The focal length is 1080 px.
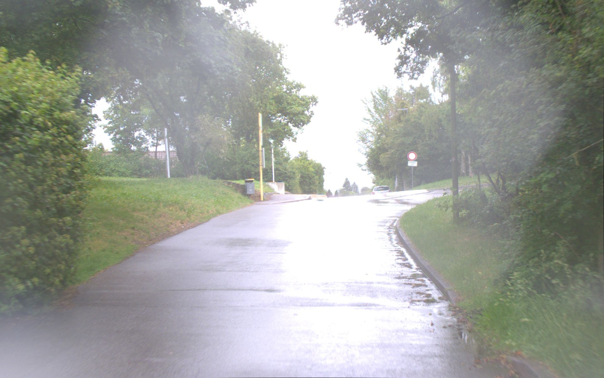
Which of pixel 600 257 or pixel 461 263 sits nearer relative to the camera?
pixel 600 257

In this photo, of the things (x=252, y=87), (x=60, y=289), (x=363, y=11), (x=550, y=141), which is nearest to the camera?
(x=550, y=141)

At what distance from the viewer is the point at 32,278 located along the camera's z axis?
34.9ft

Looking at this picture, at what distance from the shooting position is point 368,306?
1210cm

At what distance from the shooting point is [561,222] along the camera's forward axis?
11343 millimetres

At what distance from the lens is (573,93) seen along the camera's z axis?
898 centimetres

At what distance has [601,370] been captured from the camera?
6867 millimetres

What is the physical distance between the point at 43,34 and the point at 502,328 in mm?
10457

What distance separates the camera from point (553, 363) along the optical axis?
25.5 ft

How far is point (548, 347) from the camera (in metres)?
8.08

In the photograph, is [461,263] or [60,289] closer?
[60,289]

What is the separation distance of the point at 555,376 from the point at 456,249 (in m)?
9.68

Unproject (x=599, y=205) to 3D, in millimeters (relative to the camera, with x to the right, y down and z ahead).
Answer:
(2772, 190, 9964)

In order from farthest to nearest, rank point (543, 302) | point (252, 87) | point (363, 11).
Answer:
point (252, 87), point (363, 11), point (543, 302)

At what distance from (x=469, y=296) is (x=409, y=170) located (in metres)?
64.2

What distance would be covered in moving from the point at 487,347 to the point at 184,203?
20.6 metres

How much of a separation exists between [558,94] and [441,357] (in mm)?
2586

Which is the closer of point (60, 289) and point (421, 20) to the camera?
point (60, 289)

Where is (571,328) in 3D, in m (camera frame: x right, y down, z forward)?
(2.05, 1.07, 8.15)

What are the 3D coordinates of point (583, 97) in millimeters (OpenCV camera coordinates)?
(2435, -745, 9250)

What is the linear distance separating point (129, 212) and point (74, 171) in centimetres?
1320

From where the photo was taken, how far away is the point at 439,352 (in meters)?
9.03

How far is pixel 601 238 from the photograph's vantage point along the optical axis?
1064 cm
